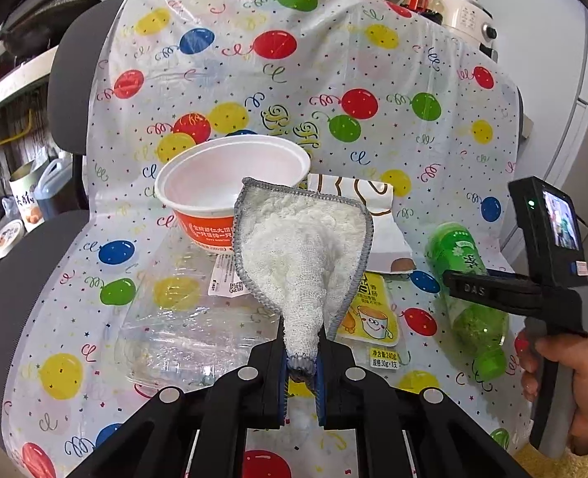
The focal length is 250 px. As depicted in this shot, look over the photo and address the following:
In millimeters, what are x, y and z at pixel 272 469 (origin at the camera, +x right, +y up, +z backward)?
(-15, -144, -111)

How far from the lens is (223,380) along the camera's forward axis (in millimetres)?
67

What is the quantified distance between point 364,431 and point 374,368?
0.456 feet

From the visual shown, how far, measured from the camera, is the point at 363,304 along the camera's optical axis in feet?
0.696

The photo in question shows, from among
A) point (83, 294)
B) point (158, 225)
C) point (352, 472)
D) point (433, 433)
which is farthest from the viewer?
point (158, 225)

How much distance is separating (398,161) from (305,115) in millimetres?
141

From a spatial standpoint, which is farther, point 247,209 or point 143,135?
point 143,135

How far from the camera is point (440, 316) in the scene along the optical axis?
24.1 centimetres

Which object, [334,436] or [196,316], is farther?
[196,316]

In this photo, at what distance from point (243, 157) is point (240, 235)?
0.535 ft

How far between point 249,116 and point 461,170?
0.322 metres

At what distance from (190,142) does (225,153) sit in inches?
2.01

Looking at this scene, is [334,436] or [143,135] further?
[143,135]

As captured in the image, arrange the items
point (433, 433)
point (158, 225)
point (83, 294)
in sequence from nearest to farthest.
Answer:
point (433, 433)
point (83, 294)
point (158, 225)

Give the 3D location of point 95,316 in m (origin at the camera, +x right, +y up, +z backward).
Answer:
(-0.185, -0.066, -0.175)

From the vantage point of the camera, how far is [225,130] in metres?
0.275

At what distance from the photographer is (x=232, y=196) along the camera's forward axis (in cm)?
29.2

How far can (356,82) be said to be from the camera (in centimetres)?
26.8

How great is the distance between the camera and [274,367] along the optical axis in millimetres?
77

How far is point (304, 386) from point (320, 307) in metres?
0.085

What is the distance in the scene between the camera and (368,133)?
0.993ft

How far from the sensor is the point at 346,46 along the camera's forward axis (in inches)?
9.62

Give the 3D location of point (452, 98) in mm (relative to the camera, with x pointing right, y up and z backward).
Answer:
(235, 219, -286)
